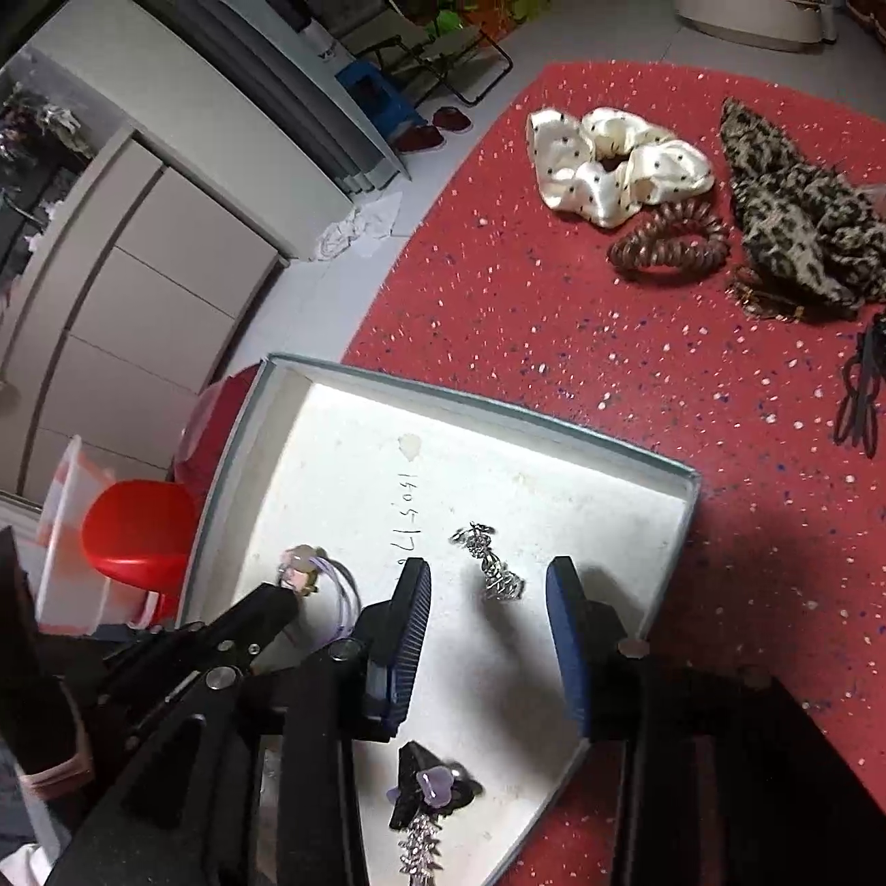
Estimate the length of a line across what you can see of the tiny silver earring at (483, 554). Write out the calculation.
Real size ~ 3.3 cm
Opposite edges: (467, 527), (510, 600)
Size in the image = sqrt((510 - 467)**2 + (600 - 527)**2) = 85 px
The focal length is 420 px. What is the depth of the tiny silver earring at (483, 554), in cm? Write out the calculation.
Distance from the camera = focal length * real size / size in the image = 420 * 3.3 / 85 = 16.3 cm
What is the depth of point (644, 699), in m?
0.064
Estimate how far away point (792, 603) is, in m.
0.112
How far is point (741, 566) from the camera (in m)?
0.124
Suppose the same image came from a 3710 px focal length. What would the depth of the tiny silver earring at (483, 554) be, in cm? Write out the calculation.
Distance from the camera = focal length * real size / size in the image = 3710 * 3.3 / 85 = 144.0 cm
